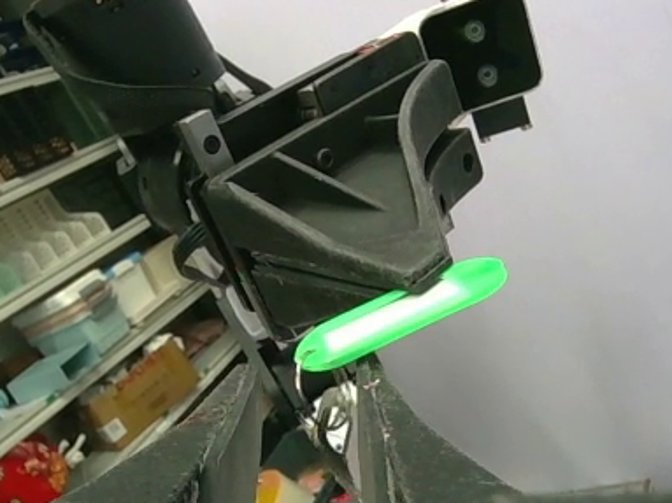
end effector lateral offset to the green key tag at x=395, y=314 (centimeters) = right: 1.9
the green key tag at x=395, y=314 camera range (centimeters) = 14.7
